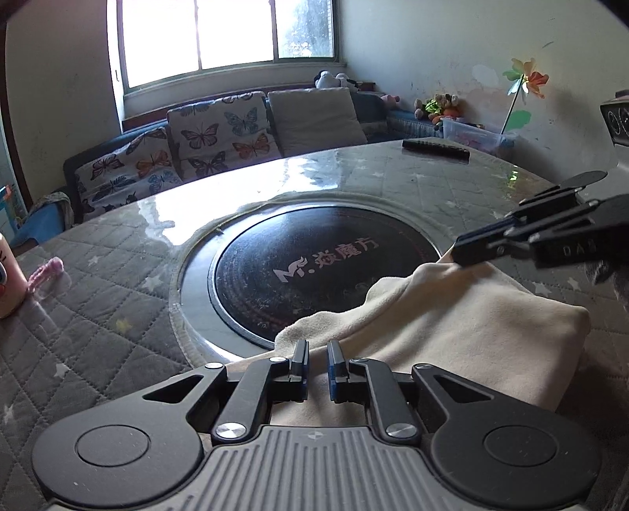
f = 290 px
Query: What distance is there between the spot at pixel column 453, row 166 and the cream cloth at column 452, row 326?
Result: 482 millimeters
Query: What distance is there between the table at column 98, row 315 and the black inset disc at column 315, row 267?
Result: 227 millimeters
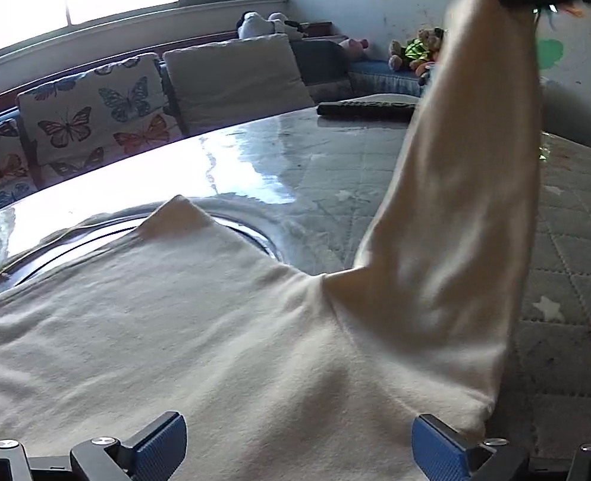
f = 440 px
Query: What distance is there between the sleeve at column 469, row 180 and the spot at pixel column 148, row 455?
Result: 190 millimeters
Query: What distance is there between the cream long-sleeved garment at column 154, row 347 and the spot at pixel column 578, row 258?
Result: 295 millimeters
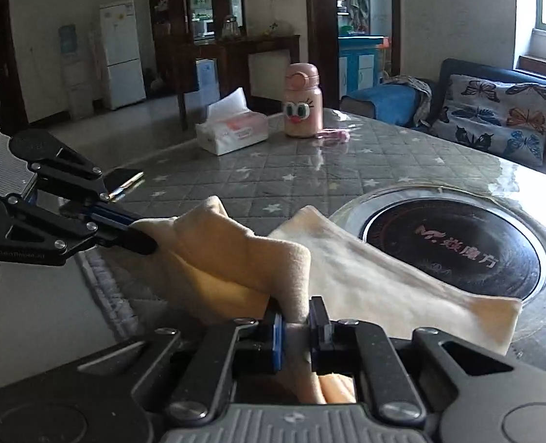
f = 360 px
Query: What distance is there between the tissue box at column 233, row 131 and the phone at column 124, row 179?
Result: 230 millimeters
Query: What distance is there between the cloth at column 391, row 284 and the pink bottle at column 303, row 103?
Result: 470 millimeters
